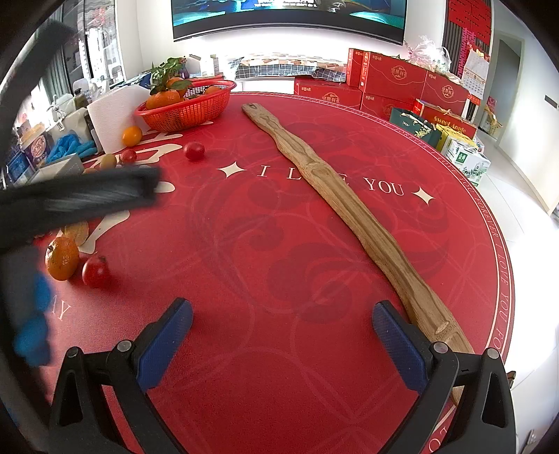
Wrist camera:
**Question:** The long wooden stick seen at (349, 203) closer than the spot at pixel (342, 74)?
A. Yes
B. No
**Answer:** A

**Question:** Check which of the spot at pixel (296, 144) and the spot at pixel (213, 261) is farther from the camera.
A. the spot at pixel (213, 261)
B. the spot at pixel (296, 144)
**Answer:** B

**Question:** am i right that the spot at pixel (296, 251) is further from camera than the spot at pixel (296, 155)
A. Yes
B. No
**Answer:** B

